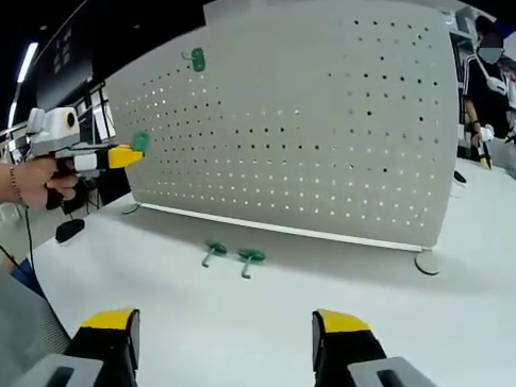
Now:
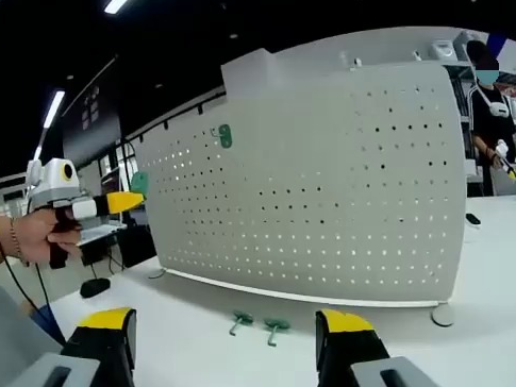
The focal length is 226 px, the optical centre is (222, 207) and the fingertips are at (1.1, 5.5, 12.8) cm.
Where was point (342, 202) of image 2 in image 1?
[323, 145]
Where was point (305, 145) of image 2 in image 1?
[285, 80]
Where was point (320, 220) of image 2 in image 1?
[300, 161]
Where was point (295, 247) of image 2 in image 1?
[272, 182]
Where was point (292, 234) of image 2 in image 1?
[269, 173]
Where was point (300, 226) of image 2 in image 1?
[278, 166]
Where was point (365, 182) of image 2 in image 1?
[349, 127]
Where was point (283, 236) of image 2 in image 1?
[260, 175]
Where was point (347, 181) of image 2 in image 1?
[329, 123]
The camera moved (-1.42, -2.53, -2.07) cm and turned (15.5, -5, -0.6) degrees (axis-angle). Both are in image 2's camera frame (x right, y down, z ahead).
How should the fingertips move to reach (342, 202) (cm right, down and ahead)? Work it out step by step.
Match in image 1: (323, 145)
Lens distortion: too large to triangulate
Depth by eye ≈ 30.5 cm
Right of the camera ≈ 18.0 cm
Down from the camera ≈ -0.7 cm
Offset = (right, down, depth) - fingertips = (18.0, -0.7, 30.5) - (1.1, 5.5, 12.8) = (16.9, -6.2, 17.7) cm
Would closing now pinch that exact spot? no
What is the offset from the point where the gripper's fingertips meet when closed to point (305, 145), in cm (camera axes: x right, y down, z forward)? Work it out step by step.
Match in image 1: (285, 80)
Lens distortion: too large to triangulate
Depth by eye ≈ 31.8 cm
Right of the camera ≈ 12.8 cm
Down from the camera ≈ -9.5 cm
Offset = (right, down, depth) - fingertips = (12.8, -9.5, 31.8) - (1.1, 5.5, 12.8) = (11.7, -15.0, 19.0) cm
Would closing now pinch that exact spot? no
